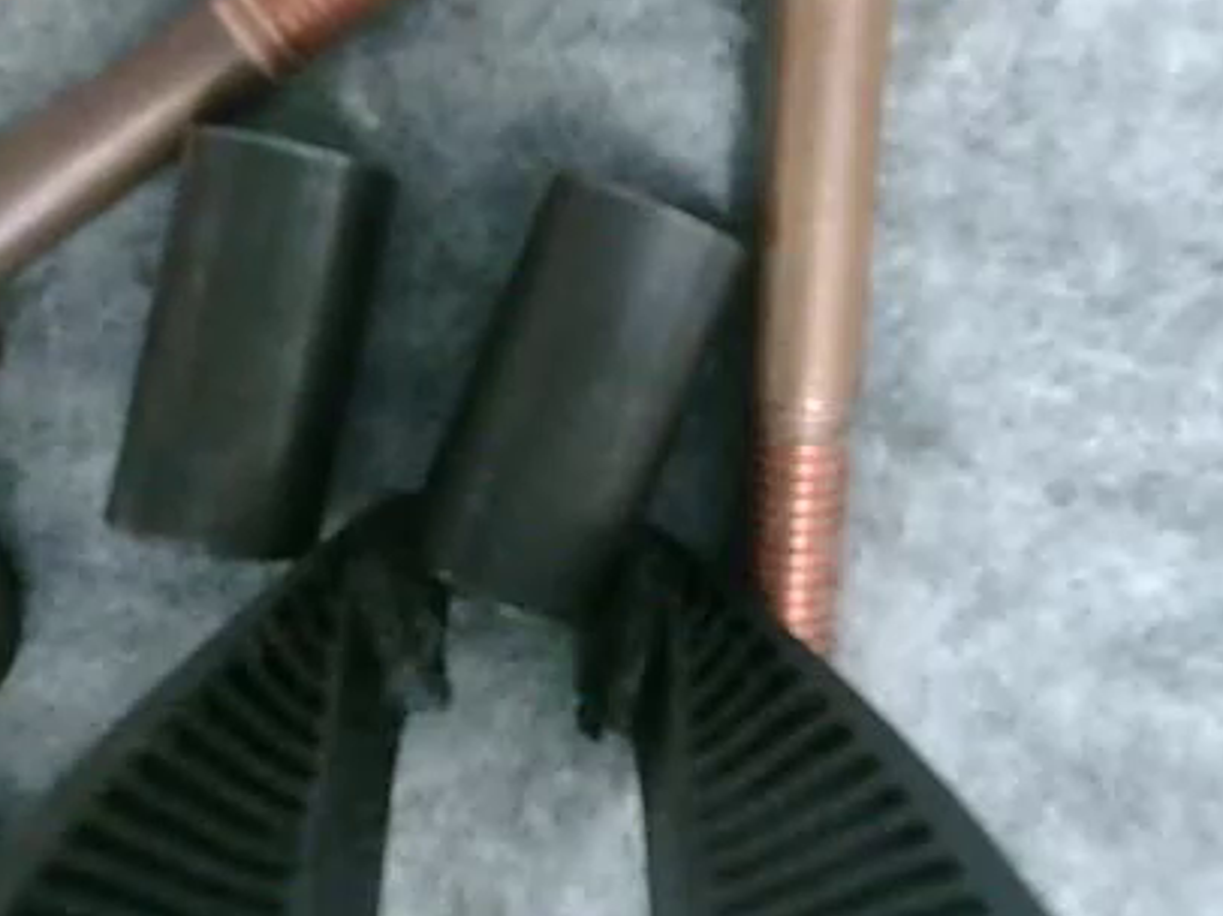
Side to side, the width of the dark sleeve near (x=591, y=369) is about 0.016 m.
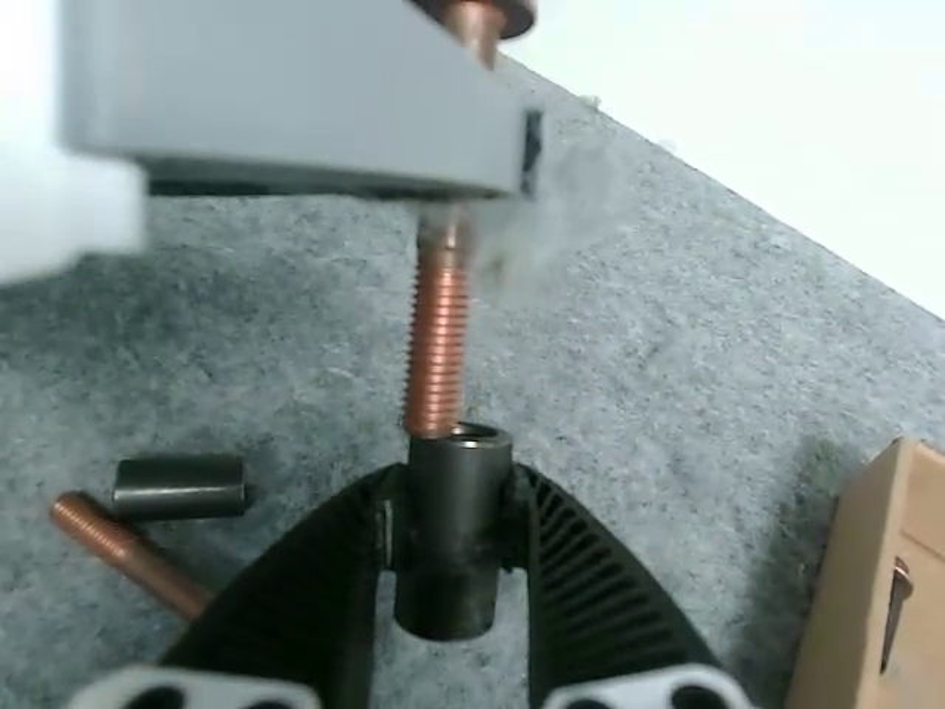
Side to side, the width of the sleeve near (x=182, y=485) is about 0.018 m.
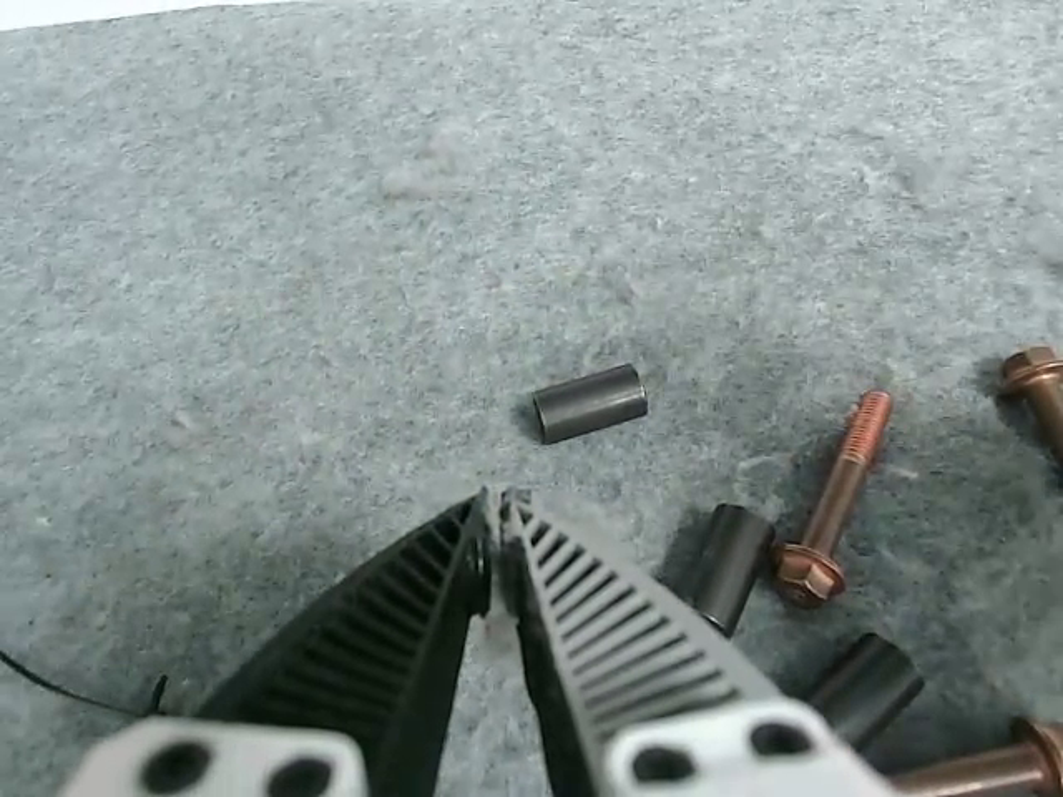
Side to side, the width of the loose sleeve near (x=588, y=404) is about 0.017 m.
